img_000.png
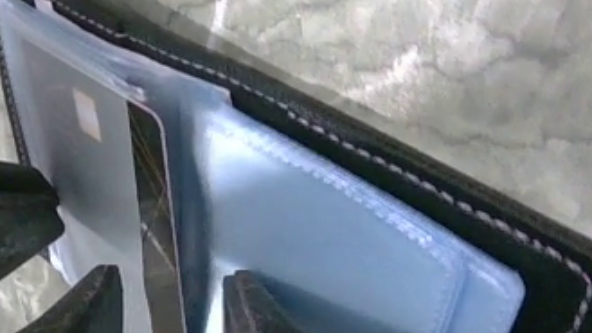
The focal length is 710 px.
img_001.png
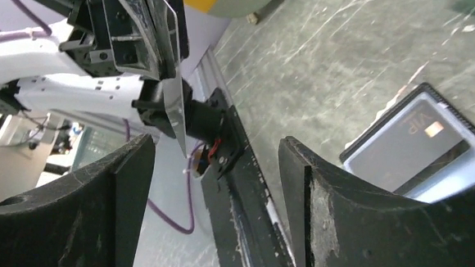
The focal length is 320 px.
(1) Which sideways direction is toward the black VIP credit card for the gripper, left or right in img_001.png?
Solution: right
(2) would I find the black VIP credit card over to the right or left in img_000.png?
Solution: left
